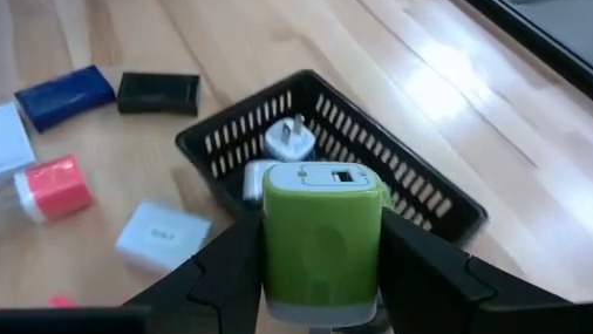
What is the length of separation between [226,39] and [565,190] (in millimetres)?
326

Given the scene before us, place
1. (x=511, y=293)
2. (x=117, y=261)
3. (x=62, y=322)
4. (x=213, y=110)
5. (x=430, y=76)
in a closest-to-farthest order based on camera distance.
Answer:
1. (x=62, y=322)
2. (x=511, y=293)
3. (x=117, y=261)
4. (x=213, y=110)
5. (x=430, y=76)

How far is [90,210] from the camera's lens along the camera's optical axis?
0.812ft

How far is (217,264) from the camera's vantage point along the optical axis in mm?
72

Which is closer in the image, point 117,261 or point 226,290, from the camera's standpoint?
point 226,290

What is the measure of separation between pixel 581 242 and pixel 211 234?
0.27 metres

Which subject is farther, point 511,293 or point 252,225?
point 252,225

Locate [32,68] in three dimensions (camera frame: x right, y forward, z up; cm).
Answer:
(-22.4, 31.7, 8.4)

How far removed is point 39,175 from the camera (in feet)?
0.74

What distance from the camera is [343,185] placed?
0.09 metres

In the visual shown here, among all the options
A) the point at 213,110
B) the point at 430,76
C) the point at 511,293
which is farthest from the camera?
the point at 430,76

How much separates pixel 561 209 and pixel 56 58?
438mm

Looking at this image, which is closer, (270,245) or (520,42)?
(270,245)

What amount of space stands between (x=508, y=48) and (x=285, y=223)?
43.6 centimetres

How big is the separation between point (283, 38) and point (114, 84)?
0.17 metres

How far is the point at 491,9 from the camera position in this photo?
45.6 cm

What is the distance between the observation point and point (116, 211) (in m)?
0.25

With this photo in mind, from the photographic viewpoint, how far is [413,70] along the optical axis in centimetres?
37.8

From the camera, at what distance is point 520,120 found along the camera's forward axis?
35.4 centimetres

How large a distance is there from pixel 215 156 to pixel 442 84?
240mm

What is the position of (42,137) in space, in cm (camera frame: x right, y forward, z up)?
(-18.7, 27.7, 2.2)

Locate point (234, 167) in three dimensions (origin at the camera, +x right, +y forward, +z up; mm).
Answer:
(-44, 271, 0)

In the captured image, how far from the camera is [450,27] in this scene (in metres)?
0.43
